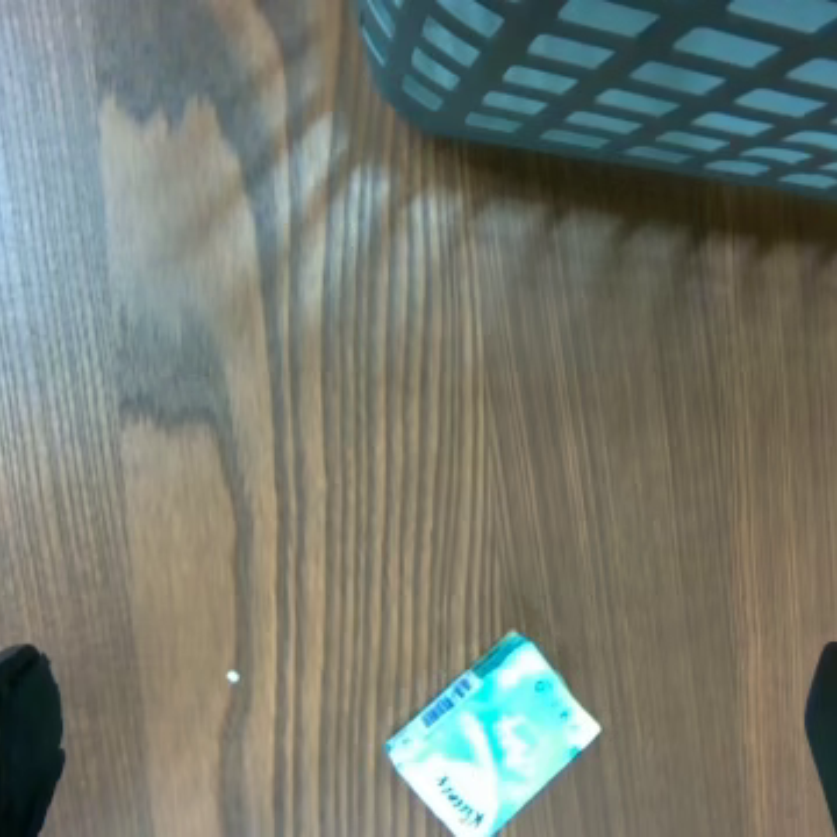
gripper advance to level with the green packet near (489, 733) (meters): 0.148
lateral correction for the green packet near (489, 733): right
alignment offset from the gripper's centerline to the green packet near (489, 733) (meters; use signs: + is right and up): 0.023, -0.177
